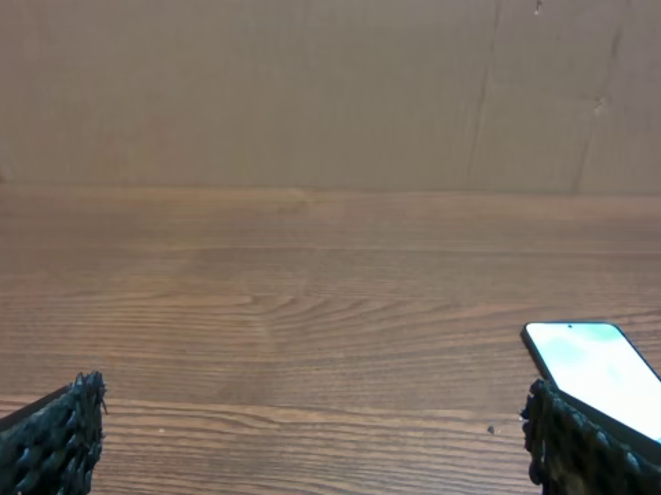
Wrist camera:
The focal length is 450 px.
What forward advance puts the fingertips level with the phone at pixel [588, 359]? Round it. Use a full sentence. Answer: The forward distance from the fingertips along the approach axis to the phone at pixel [588, 359] is 0.18 m.
What's the horizontal offset of the phone at pixel [588, 359] from the tool tip in this view? Round it. Use a full sentence. Answer: The off-center distance of the phone at pixel [588, 359] from the gripper centerline is 0.20 m right.
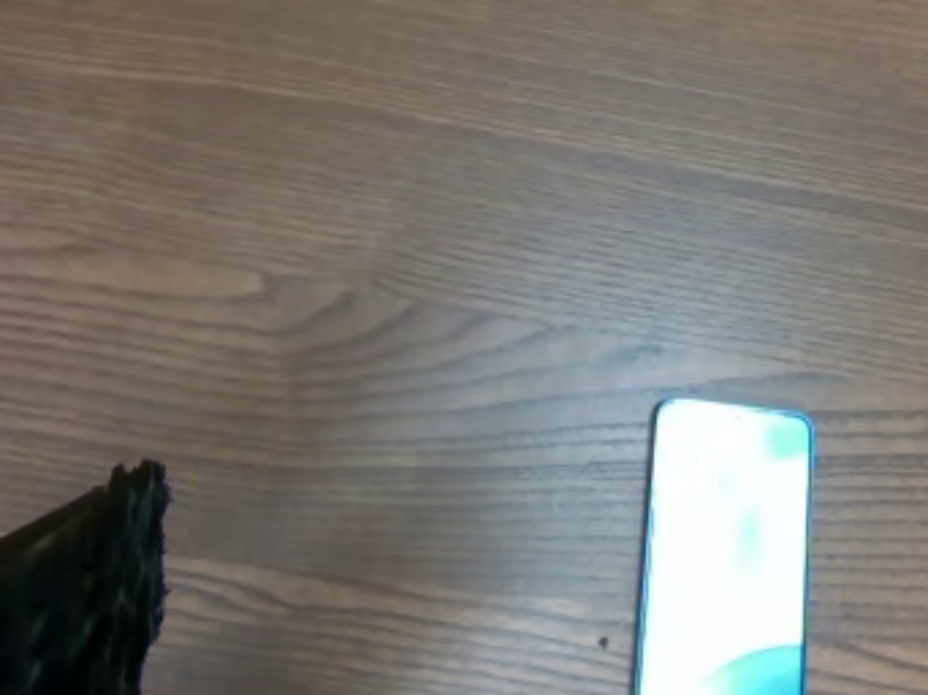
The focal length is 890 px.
What forward advance puts the fingertips level with the phone at pixel [731, 454]? Round it. Use a full sentence. Answer: The forward distance from the fingertips along the approach axis to the phone at pixel [731, 454] is 0.24 m.
What's the horizontal offset of the phone at pixel [731, 454] from the tool tip in this view? Round it. Use a full sentence. Answer: The off-center distance of the phone at pixel [731, 454] from the gripper centerline is 0.06 m right.
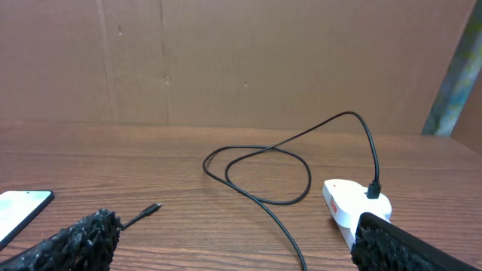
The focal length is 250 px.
What forward advance puts the fingertips level with the phone at pixel [22, 203]? Round it. Use a full sentence. Answer: The forward distance from the fingertips along the approach axis to the phone at pixel [22, 203] is 0.20 m.
What's the horizontal offset of the phone at pixel [22, 203] from the tool tip in this view? Round it. Use a full sentence. Answer: The off-center distance of the phone at pixel [22, 203] from the gripper centerline is 0.31 m left.
